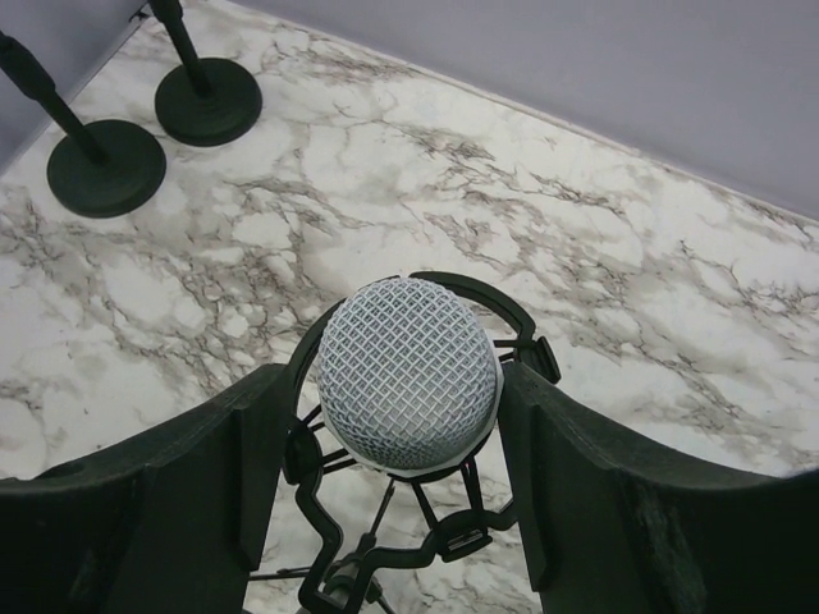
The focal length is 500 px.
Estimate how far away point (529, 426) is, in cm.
11.1
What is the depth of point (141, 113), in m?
0.53
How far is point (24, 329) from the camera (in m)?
0.44
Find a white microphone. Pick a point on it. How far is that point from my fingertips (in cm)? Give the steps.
Where the fingertips would meet: pixel (392, 376), depth ≈ 14.9 cm
White microphone: pixel (411, 376), depth ≈ 12.7 cm
Ahead = object depth - fingertip depth = 12.7 - 14.9 = -2.2 cm
Right of the fingertips ≈ 0.6 cm
Down from the fingertips ≈ -0.3 cm
Total distance = sqrt(ahead^2 + right^2 + down^2) = sqrt((-2.2)^2 + 0.6^2 + (-0.3)^2) = 2.3 cm
